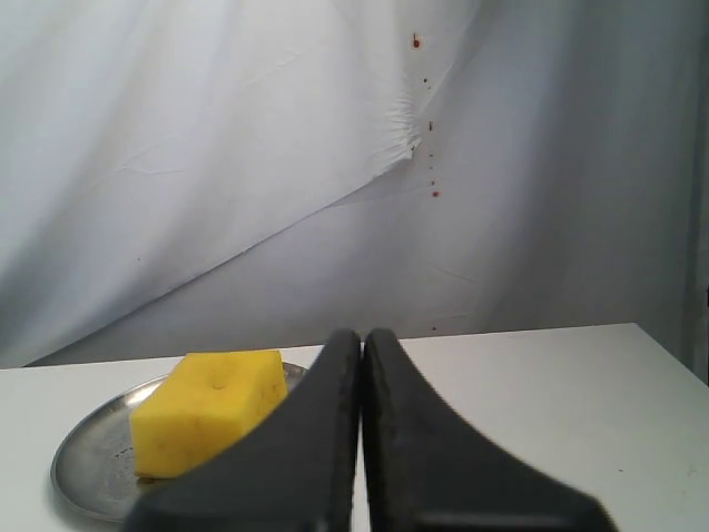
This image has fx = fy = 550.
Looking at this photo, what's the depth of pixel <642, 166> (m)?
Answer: Approximately 0.878 m
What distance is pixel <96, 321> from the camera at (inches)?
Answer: Approximately 39.1 in
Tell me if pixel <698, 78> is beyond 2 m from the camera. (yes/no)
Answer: No
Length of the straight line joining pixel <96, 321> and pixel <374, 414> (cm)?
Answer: Approximately 101.7 cm
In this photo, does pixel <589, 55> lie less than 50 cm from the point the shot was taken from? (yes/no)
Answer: No
